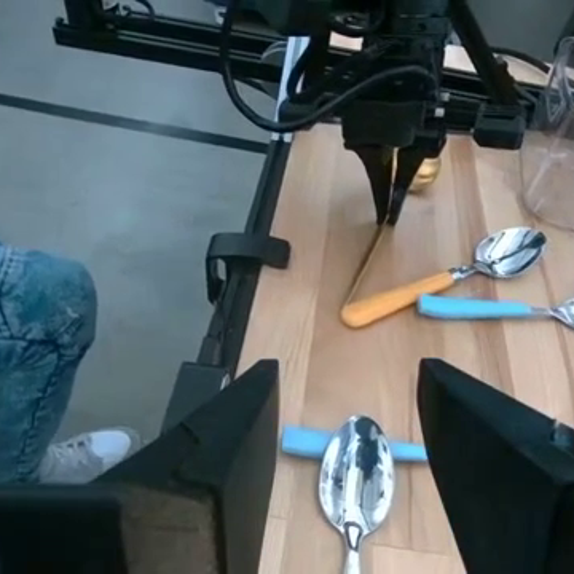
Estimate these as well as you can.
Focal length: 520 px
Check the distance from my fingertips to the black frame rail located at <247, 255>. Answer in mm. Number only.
283
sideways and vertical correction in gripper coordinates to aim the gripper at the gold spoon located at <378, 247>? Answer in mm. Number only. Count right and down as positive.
52, 62
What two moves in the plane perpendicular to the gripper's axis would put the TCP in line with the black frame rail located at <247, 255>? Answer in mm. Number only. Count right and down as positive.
-51, 59
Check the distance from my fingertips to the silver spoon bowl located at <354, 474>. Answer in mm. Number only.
189
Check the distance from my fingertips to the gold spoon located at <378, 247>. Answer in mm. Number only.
317
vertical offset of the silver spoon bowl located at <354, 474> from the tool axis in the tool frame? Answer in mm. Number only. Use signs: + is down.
137
